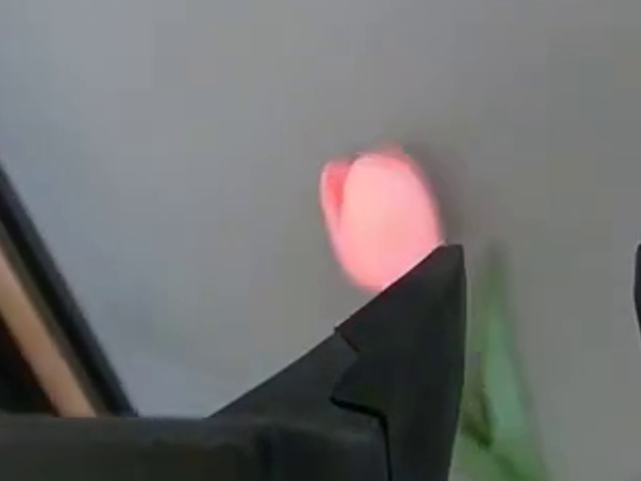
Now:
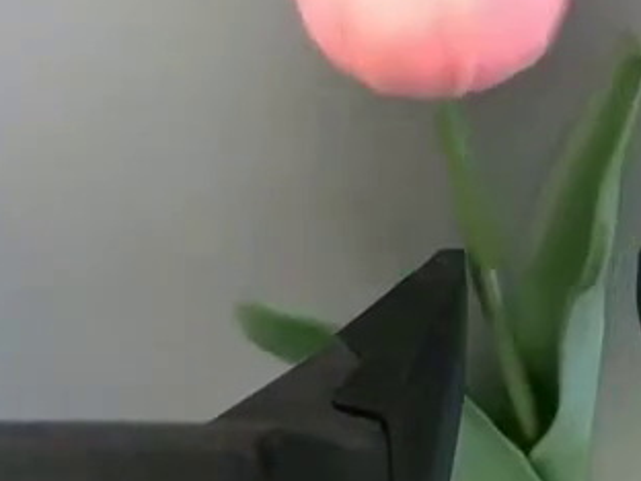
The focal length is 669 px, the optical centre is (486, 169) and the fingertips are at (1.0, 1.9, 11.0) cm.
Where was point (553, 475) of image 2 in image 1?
[512, 465]
